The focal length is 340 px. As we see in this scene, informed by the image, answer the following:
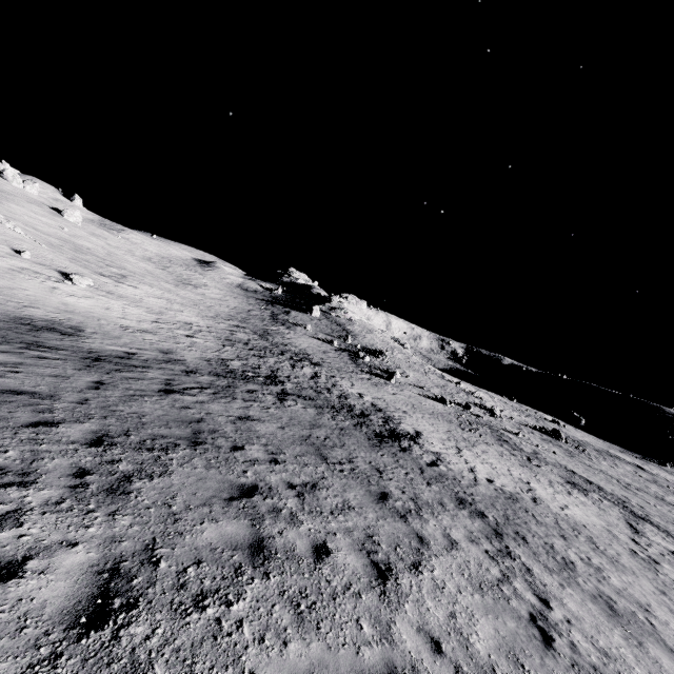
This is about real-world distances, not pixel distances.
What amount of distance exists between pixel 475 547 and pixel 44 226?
5971 cm

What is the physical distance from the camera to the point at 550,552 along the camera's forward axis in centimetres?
1022

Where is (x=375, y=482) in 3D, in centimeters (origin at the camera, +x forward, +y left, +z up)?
(1020, -116, -441)

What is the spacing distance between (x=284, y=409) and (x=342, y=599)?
38.6ft

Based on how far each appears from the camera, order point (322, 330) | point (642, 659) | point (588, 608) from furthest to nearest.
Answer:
point (322, 330) → point (588, 608) → point (642, 659)

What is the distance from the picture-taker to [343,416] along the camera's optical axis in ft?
63.9

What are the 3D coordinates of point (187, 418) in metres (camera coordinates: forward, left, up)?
(10.04, 4.44, -2.43)

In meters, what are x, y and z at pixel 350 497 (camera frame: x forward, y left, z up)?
(8.41, -0.33, -4.01)

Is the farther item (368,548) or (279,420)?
(279,420)

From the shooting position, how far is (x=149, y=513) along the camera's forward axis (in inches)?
198

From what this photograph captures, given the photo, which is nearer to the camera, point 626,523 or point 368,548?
point 368,548

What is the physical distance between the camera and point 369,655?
3.95 m

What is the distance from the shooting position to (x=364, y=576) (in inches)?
215

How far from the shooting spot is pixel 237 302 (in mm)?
70625

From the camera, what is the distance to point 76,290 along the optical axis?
25.1m

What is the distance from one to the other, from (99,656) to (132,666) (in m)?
0.29

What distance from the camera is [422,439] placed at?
20.9 m

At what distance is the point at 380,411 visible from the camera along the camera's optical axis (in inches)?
1019

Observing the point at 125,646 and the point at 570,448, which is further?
the point at 570,448

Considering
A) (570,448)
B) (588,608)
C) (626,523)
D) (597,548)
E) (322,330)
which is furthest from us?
(322,330)

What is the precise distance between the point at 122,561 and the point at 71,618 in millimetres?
879

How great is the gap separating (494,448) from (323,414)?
17.1 metres

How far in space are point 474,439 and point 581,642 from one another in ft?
75.5
